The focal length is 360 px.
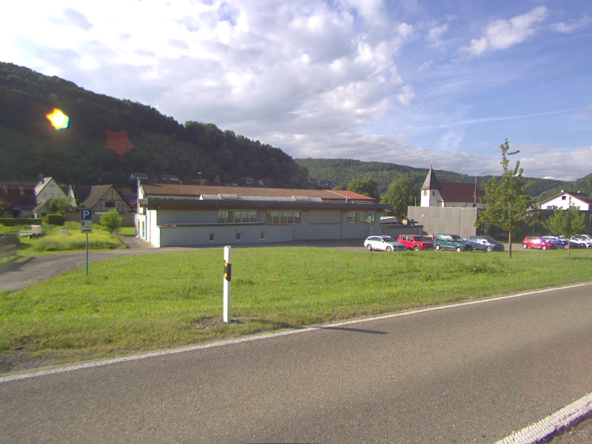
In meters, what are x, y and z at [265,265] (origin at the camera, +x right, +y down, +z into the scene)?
(-1.43, 1.92, 16.88)

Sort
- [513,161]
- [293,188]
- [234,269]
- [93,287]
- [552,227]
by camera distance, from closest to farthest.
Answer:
[93,287], [234,269], [513,161], [552,227], [293,188]

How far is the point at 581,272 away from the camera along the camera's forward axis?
40.3 ft

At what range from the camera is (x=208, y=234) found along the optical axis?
39.6 m

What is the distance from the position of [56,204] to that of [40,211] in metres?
3.61

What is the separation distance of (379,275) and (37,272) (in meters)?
14.5

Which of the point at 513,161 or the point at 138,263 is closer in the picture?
the point at 138,263

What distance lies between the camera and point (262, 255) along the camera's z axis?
2226 centimetres

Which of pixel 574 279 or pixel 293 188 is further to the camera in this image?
pixel 293 188

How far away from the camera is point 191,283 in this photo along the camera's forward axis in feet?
35.1

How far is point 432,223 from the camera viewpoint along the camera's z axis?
6601cm

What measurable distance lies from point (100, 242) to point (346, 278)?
96.6ft

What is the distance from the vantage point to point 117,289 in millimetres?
9584

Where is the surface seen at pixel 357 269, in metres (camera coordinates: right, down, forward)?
(2.43, 1.82, 14.63)

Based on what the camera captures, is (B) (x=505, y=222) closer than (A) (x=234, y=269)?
No

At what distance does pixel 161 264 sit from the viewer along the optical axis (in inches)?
720

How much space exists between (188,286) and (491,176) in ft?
70.9

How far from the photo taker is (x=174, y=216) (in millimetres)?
39883

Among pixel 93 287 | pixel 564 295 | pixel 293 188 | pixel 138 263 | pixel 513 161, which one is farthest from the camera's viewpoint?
pixel 293 188

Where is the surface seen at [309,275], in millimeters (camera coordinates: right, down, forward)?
(479, 1910, 13484)

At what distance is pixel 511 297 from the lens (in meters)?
7.57

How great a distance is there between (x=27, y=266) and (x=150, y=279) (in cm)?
1079

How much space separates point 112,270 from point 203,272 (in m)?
4.38
